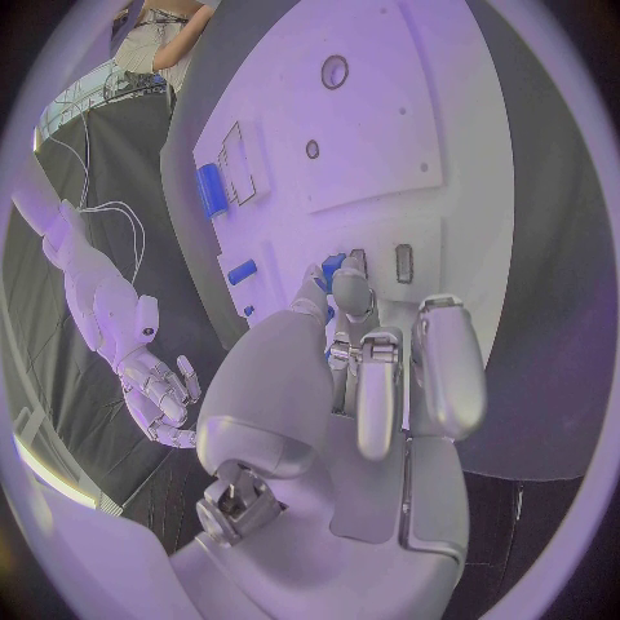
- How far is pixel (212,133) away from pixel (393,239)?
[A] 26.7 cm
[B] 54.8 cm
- [A]
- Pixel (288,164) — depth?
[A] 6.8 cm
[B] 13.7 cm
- [B]
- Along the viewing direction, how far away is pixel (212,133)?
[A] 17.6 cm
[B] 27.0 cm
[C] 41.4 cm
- [A]
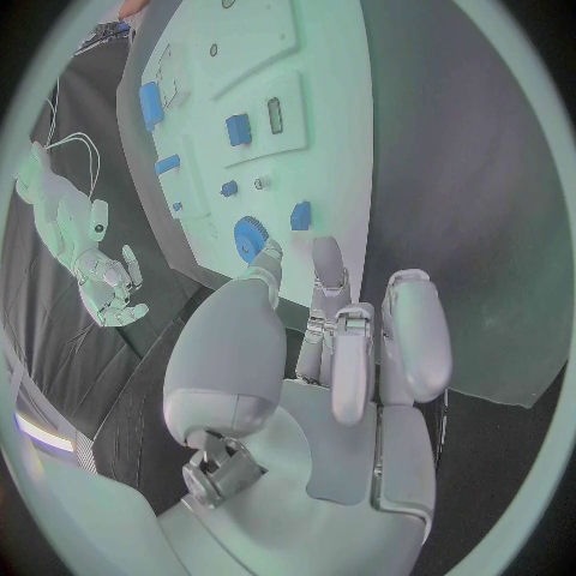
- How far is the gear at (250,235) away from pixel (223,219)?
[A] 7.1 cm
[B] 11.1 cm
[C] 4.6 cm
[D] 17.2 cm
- [A]
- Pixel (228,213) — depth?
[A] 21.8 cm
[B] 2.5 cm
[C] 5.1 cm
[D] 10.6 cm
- [A]
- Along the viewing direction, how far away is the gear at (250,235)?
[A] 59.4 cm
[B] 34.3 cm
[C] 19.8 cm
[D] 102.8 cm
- [C]
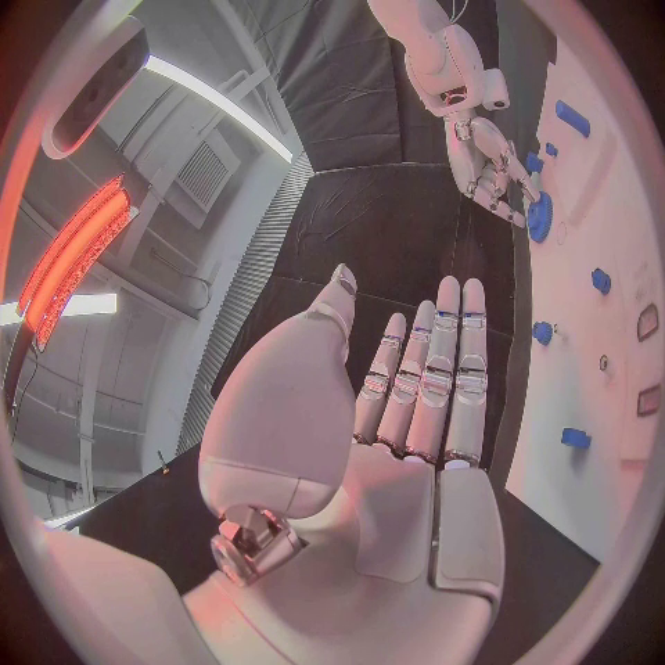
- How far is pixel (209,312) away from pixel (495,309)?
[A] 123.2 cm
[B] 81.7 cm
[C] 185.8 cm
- [C]
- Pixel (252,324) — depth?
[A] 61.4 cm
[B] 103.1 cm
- [B]
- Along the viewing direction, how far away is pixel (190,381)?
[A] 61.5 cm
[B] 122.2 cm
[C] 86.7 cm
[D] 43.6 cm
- [B]
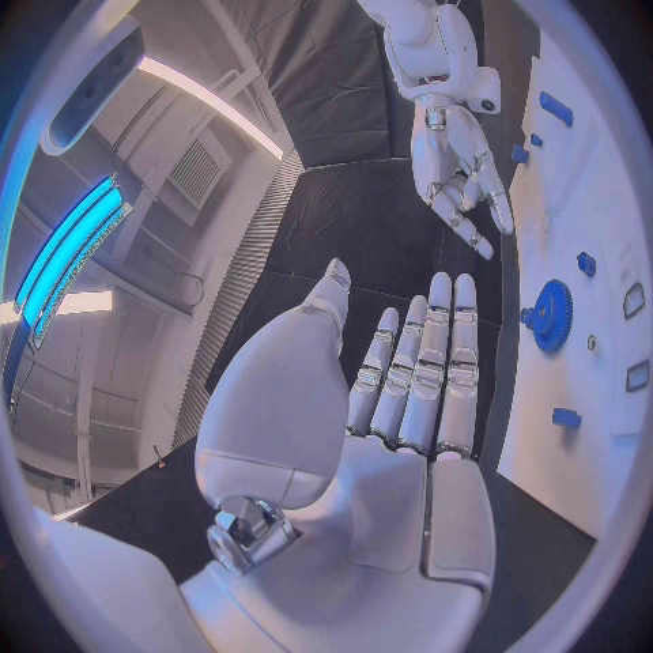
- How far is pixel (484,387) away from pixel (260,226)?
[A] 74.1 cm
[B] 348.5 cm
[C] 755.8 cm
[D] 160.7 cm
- [D]
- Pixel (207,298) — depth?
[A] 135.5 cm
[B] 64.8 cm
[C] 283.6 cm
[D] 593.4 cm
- [A]
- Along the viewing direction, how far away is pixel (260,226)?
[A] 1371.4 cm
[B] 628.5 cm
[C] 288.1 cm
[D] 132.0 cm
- [D]
